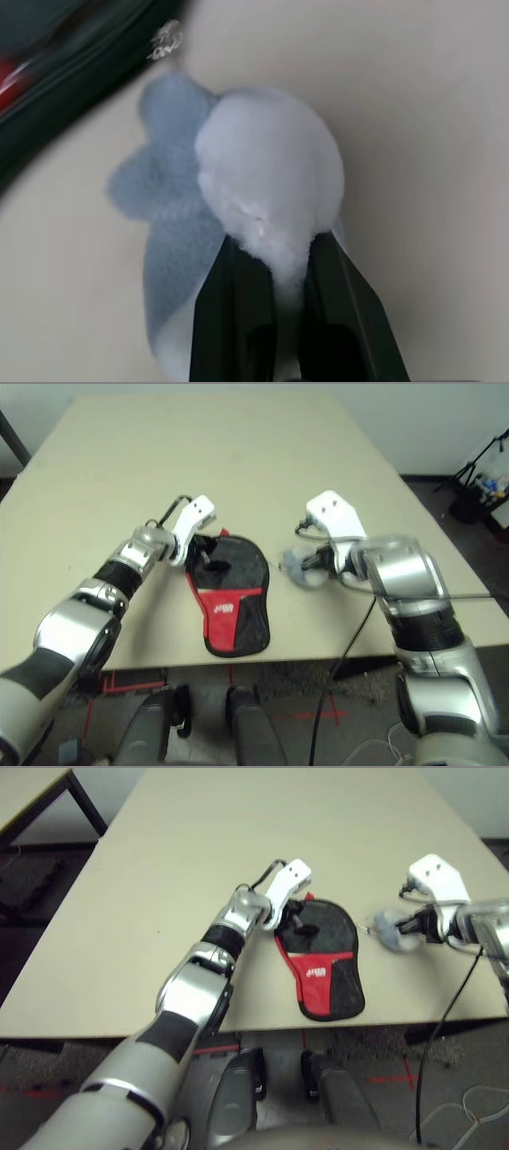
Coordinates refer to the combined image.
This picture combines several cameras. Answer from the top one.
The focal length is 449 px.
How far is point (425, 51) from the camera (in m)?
0.191
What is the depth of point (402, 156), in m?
0.193
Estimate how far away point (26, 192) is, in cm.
18.4
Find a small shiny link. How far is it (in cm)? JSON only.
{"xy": [166, 38], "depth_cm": 18.2}
